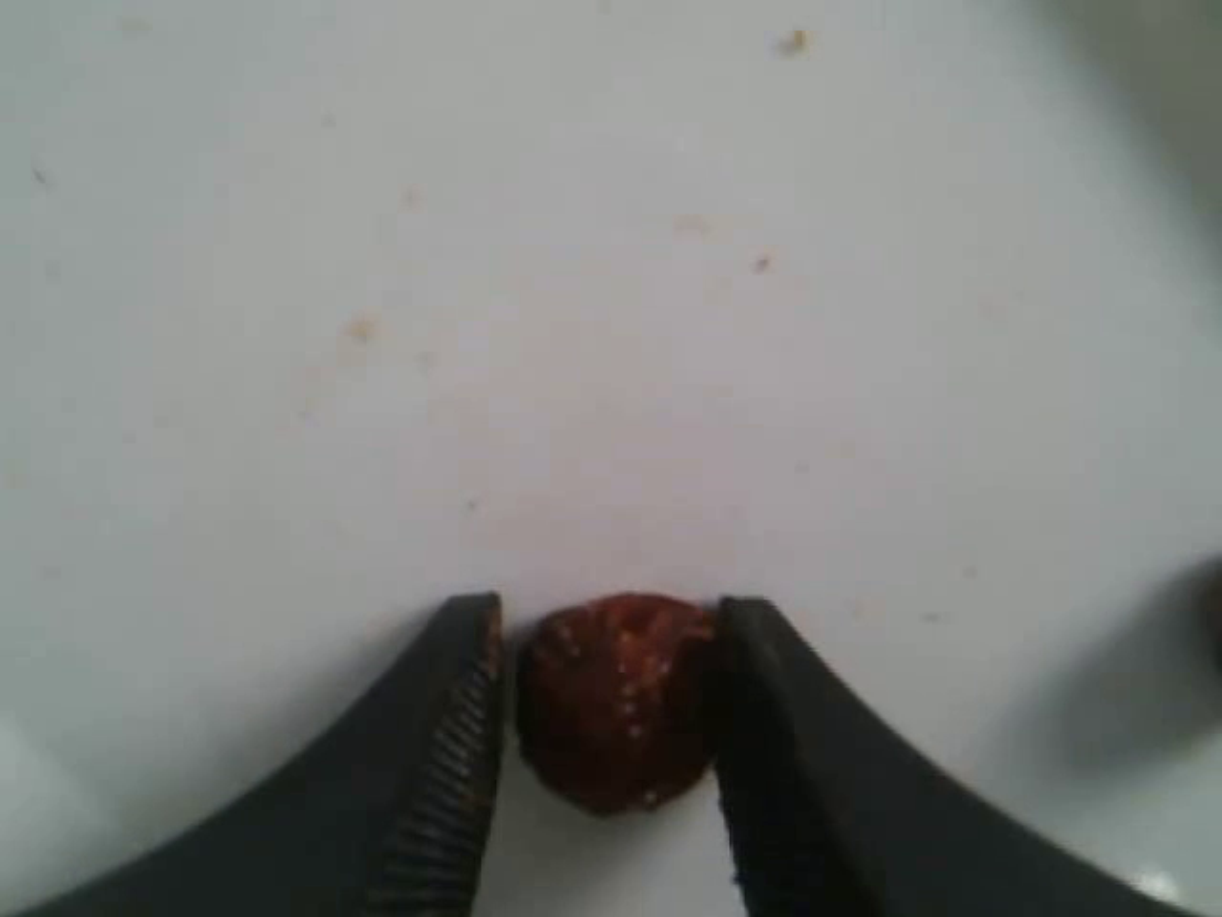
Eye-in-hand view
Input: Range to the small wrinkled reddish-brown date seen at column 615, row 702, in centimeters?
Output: 10.5cm.
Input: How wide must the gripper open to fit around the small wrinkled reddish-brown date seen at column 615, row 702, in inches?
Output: 1.0in.
